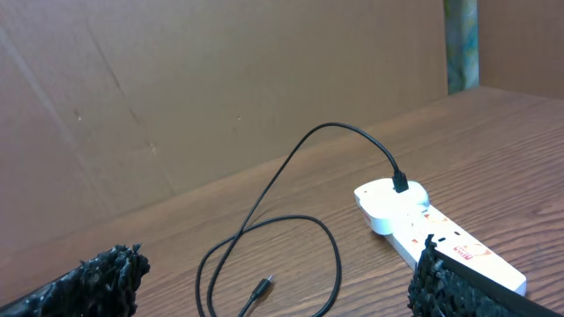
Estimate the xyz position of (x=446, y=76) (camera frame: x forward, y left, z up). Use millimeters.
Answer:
(646, -380, 185)

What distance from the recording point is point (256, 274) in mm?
354

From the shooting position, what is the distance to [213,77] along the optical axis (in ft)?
1.866

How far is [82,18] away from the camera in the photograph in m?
0.501

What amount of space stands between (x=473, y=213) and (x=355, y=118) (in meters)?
0.356

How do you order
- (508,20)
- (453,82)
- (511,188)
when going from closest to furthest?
(511,188) → (508,20) → (453,82)

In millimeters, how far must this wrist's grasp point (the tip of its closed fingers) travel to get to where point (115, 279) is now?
48

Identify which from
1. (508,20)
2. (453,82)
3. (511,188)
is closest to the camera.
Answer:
(511,188)

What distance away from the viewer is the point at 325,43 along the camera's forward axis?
0.578m

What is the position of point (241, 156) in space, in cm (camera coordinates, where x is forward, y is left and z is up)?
(63.4, 8.5, 0.2)

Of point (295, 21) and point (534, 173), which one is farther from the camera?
point (295, 21)

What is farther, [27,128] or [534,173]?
[27,128]

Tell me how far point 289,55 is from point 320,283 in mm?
434

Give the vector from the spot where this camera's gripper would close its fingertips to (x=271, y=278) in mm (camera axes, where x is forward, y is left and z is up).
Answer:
(244, 9, -110)

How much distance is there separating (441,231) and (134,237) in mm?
504

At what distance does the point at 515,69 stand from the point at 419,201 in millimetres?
464

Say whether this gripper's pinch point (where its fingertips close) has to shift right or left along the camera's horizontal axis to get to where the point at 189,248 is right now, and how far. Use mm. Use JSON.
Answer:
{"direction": "left", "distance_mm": 139}

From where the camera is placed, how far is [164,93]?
0.565 metres

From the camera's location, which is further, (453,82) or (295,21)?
(453,82)

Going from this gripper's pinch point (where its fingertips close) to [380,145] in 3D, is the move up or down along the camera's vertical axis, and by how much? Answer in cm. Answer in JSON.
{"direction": "up", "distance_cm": 4.7}

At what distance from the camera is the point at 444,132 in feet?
1.695

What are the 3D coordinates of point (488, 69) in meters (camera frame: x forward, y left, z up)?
(0.621, -0.459, 0.194)

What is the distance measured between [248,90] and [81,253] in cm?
45.2

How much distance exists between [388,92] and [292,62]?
0.230m

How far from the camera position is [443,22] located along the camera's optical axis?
60.0 cm

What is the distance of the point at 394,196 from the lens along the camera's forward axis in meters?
0.312

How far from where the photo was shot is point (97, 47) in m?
0.520
